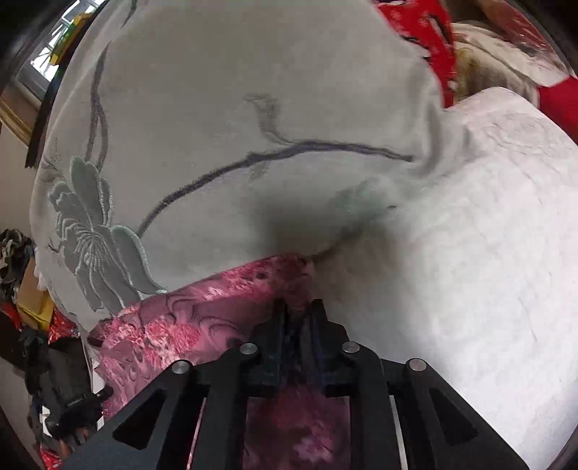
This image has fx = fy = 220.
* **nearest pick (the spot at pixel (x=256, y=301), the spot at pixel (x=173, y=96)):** The spot at pixel (x=173, y=96)
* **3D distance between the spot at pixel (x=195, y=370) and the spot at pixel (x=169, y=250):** 0.077 m
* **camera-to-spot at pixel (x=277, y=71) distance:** 0.070 m
